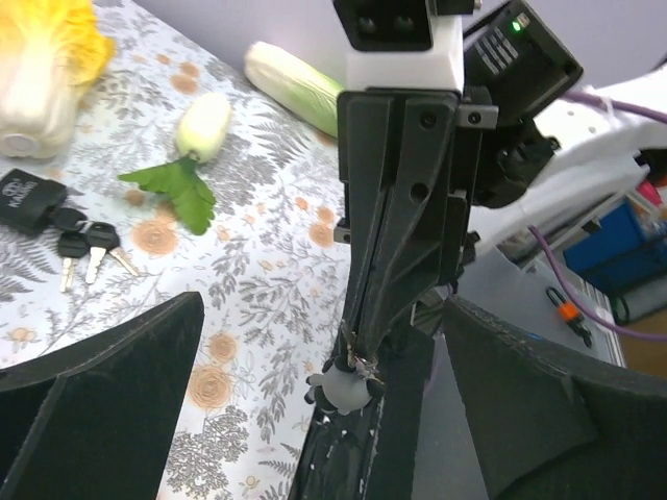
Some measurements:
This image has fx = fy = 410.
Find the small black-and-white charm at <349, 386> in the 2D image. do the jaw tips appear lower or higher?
higher

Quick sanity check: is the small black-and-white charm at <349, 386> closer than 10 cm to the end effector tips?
yes

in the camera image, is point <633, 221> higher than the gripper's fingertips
yes

